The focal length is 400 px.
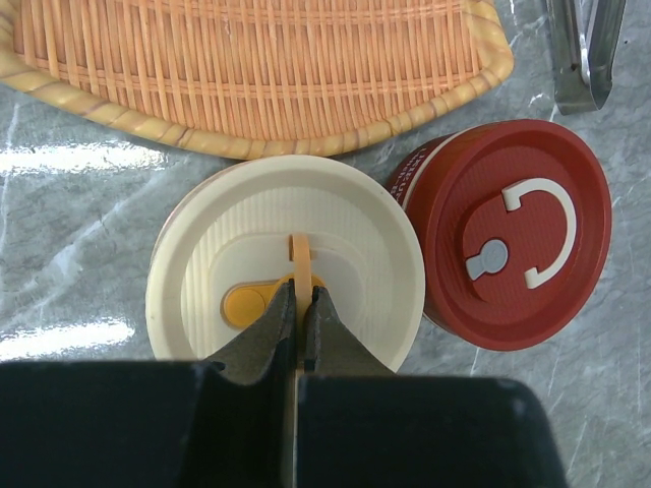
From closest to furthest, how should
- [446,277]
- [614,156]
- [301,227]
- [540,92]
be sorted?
[301,227] < [446,277] < [540,92] < [614,156]

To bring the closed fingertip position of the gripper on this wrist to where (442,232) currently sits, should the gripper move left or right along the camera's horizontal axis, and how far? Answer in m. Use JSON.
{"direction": "right", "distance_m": 0.061}

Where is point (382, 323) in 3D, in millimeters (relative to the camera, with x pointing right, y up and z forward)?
(26, -34, 176)

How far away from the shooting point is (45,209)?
186mm

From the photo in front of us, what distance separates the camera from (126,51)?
0.171m

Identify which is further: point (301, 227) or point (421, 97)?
point (421, 97)

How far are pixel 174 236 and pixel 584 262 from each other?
208mm

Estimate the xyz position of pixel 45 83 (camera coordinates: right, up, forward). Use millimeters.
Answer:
(-105, 61, 148)

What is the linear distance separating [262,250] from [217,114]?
76 mm

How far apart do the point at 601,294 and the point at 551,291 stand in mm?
132

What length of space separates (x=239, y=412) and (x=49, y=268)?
0.188 meters

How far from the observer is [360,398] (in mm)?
32

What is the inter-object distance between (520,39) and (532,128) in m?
0.109

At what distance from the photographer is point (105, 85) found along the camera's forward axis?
163 millimetres

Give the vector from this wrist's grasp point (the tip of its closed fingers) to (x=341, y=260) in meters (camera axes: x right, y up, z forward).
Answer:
(0.013, 0.012, 0.015)

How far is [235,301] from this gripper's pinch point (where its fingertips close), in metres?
0.028

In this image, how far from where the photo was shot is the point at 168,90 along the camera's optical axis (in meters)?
0.178

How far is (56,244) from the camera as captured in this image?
0.622ft

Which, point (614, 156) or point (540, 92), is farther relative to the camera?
point (614, 156)

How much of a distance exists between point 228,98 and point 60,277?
0.119m

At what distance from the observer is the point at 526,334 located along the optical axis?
205 mm

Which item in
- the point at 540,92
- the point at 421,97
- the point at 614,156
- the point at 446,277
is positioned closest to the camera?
the point at 446,277

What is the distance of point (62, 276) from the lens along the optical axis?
0.192 metres

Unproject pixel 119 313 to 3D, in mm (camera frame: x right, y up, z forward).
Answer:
(-104, -34, 202)

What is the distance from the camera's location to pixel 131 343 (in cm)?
20.5

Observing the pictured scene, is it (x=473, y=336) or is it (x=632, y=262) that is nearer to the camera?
(x=473, y=336)

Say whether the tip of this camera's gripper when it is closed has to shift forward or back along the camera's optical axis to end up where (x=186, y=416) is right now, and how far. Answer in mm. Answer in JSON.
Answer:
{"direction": "back", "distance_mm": 116}
